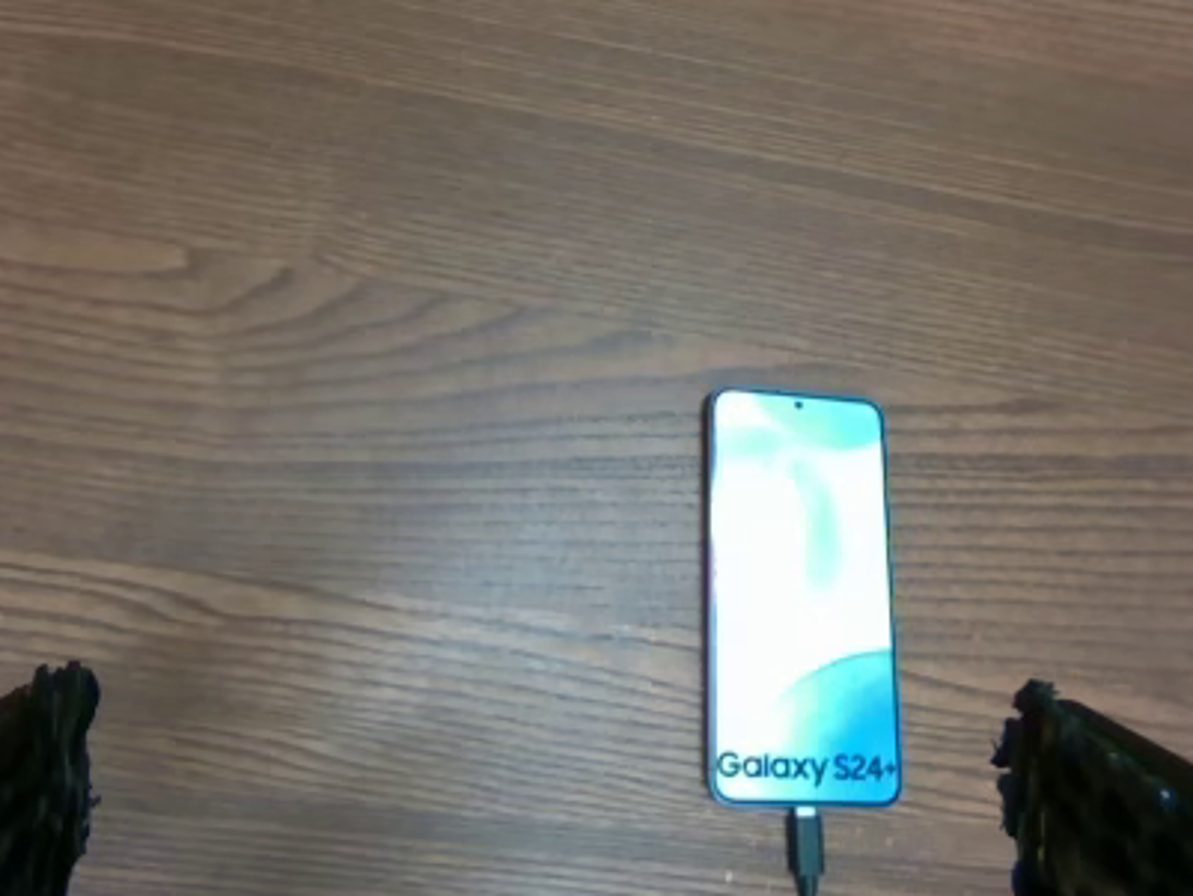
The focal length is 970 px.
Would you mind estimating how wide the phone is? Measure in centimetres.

7.3 centimetres

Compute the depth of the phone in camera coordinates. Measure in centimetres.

36.5 centimetres

